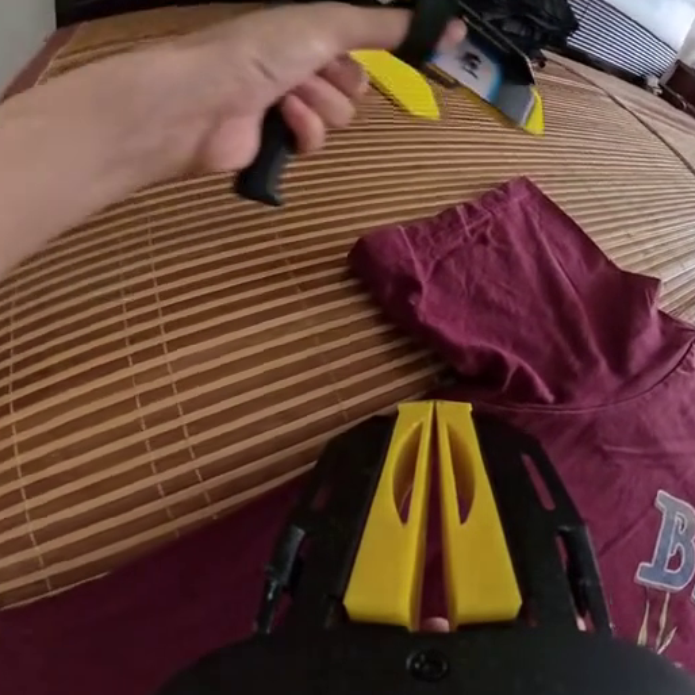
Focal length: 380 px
| depth at the spot at (233, 594) | 16.2 cm |
| distance camera to the spot at (578, 252) | 32.9 cm |
| the spot at (326, 260) camera distance | 27.7 cm |
| more remote of the spot at (380, 694) and the spot at (322, 226) | the spot at (322, 226) |
| lens-to-spot at (226, 611) distance | 15.7 cm |
| the spot at (326, 260) to the spot at (578, 252) straight line | 25.4 cm |
| range to the spot at (652, 519) | 19.1 cm |
